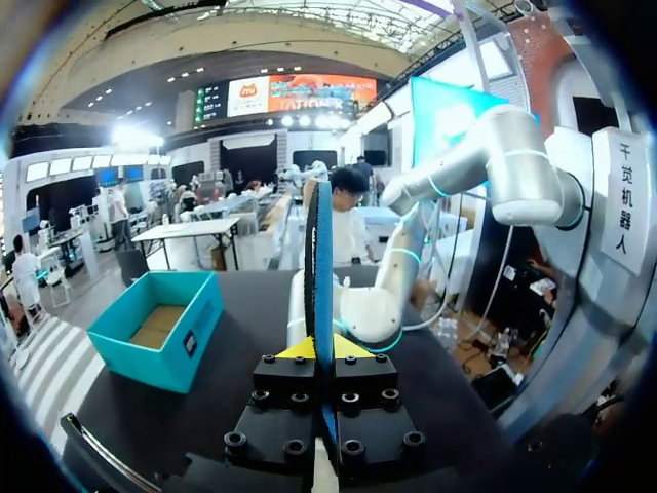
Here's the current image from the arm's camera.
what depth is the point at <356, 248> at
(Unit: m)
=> It's about 1.38 meters away.
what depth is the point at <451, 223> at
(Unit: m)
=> It's about 2.30 meters away.
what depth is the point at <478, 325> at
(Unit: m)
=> It's about 1.56 meters away.
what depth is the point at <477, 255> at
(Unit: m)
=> It's about 1.54 meters away.
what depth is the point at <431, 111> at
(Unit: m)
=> It's about 0.97 meters away.
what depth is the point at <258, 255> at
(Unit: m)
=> It's about 2.40 meters away.
